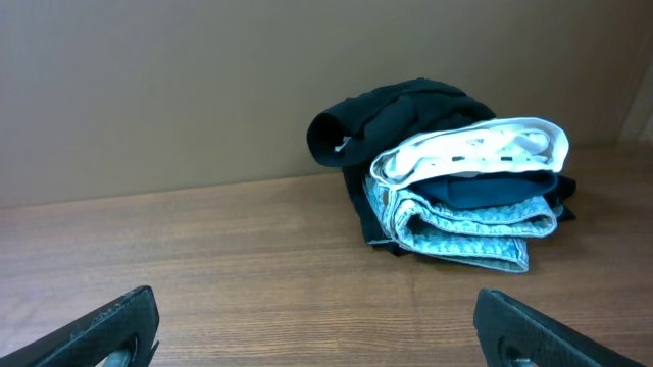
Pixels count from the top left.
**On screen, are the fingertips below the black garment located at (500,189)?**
Yes.

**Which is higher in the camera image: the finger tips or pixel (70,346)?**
The finger tips are higher in the camera image.

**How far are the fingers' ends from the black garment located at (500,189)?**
It measures 316 millimetres.

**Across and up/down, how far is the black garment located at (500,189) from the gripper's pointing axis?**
Shift 185 millimetres right and 80 millimetres down.

